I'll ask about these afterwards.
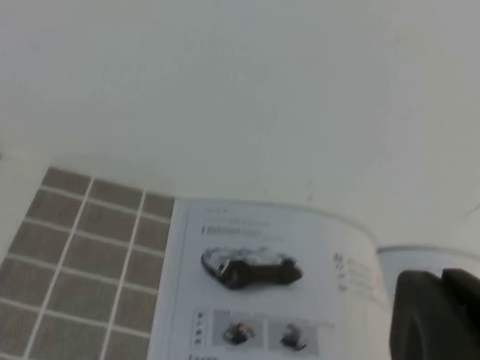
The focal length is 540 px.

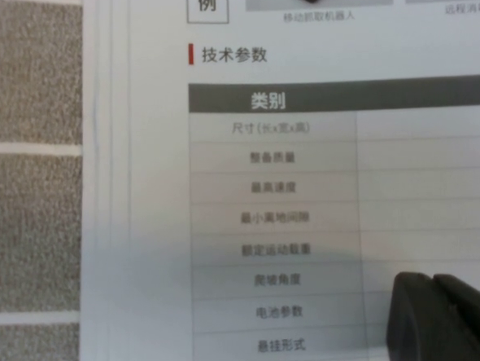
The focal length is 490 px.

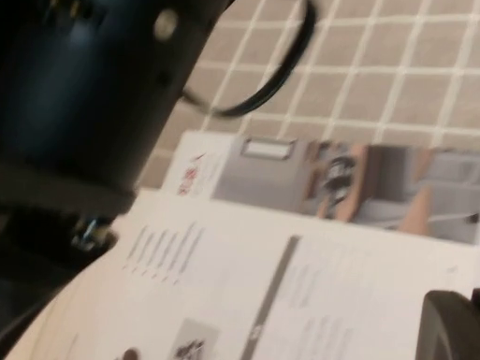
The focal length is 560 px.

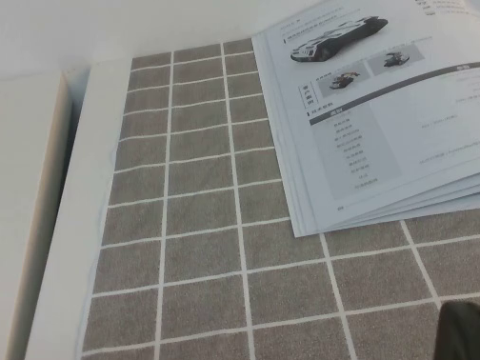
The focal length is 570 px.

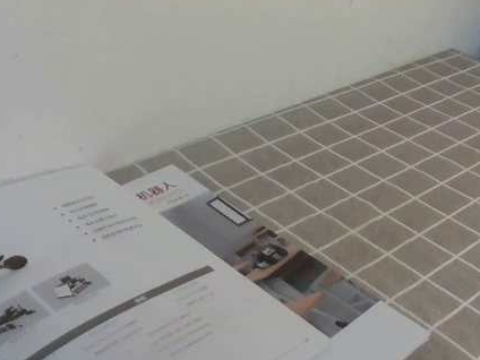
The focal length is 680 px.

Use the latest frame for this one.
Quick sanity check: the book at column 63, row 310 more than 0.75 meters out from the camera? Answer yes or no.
no
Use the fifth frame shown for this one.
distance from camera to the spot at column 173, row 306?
0.474 meters
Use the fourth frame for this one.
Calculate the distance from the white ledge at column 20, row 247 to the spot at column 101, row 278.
0.070 meters
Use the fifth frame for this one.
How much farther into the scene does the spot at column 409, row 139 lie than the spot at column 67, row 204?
0.201 meters
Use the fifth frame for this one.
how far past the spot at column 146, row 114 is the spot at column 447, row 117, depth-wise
0.183 meters
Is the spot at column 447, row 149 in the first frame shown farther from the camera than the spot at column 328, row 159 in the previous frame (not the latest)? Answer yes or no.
yes
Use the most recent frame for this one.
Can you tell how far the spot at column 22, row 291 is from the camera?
0.470 meters
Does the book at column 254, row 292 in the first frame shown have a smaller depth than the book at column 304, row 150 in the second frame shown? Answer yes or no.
no
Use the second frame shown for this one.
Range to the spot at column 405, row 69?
0.138 meters
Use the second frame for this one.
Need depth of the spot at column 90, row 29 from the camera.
0.138 meters
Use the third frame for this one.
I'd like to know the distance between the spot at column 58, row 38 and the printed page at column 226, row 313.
0.258 meters
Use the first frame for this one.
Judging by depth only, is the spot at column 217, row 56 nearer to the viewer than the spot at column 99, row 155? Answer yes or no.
yes
